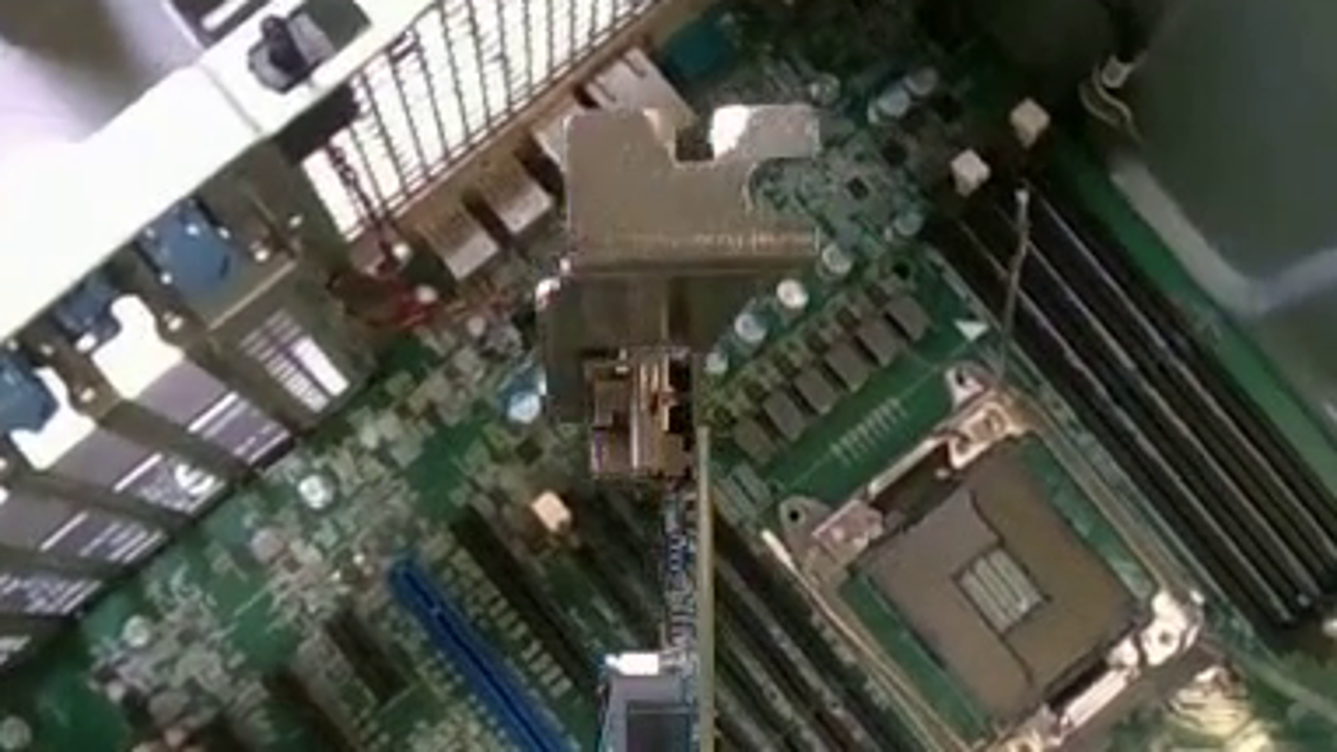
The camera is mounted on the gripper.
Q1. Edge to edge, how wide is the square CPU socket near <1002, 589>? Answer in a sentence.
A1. I'd put it at 2.2 in.

